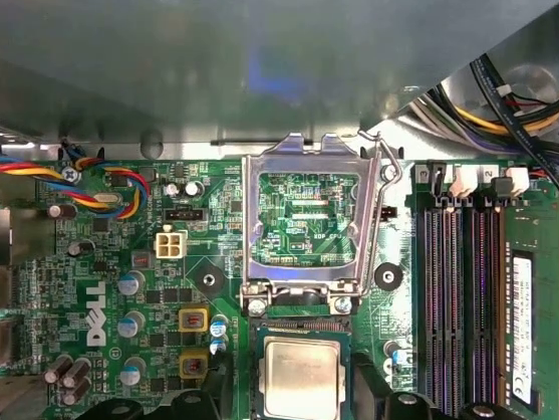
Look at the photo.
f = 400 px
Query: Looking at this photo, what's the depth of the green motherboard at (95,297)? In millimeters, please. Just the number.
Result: 160
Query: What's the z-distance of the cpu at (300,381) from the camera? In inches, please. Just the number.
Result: 6.1
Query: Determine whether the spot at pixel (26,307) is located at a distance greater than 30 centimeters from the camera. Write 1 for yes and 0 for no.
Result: 0
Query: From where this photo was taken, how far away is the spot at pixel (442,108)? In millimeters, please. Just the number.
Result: 158
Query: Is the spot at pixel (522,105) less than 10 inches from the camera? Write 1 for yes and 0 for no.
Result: 1
